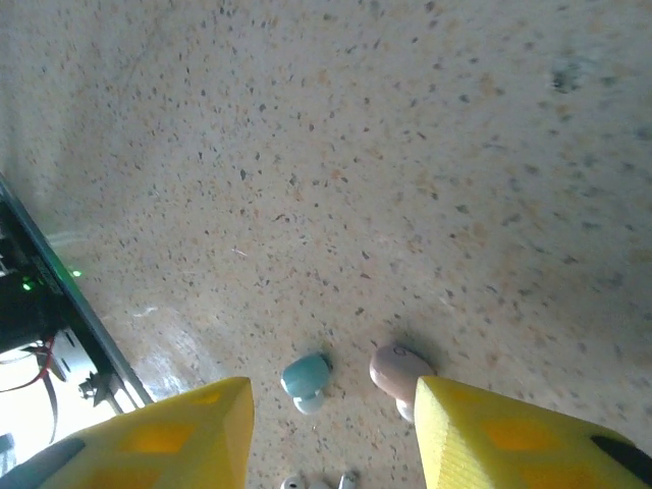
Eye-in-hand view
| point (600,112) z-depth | 90 mm |
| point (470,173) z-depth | 110 mm |
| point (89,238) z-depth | 270 mm |
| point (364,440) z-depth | 161 mm |
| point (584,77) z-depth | 90 mm |
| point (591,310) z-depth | 101 mm |
